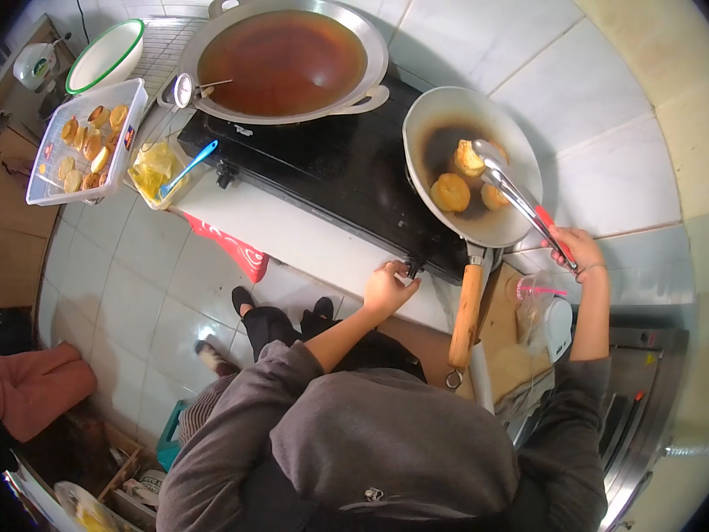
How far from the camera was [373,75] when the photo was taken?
1.194 feet

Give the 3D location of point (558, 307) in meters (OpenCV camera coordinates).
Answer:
(0.589, 0.124, 0.619)

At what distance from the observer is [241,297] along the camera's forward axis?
3.755 ft

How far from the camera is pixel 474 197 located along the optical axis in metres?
0.477

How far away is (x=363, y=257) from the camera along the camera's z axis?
54.2cm

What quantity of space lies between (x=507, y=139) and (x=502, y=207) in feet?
0.488

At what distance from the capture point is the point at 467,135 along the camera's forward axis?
1.524 feet

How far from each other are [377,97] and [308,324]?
3.248 feet

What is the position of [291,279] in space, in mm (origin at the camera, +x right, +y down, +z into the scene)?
(-285, 60, 1204)

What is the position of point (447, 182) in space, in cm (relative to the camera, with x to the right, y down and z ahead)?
(15.5, -13.9, 42.2)

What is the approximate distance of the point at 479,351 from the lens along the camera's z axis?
55.9cm

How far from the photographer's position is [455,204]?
431 mm

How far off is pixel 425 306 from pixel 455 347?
0.227 meters

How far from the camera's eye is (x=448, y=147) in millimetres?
461

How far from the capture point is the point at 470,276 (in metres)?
0.374

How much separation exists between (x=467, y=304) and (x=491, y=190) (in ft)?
0.772

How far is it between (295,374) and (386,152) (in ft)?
1.469

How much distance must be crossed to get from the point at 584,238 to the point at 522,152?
239mm
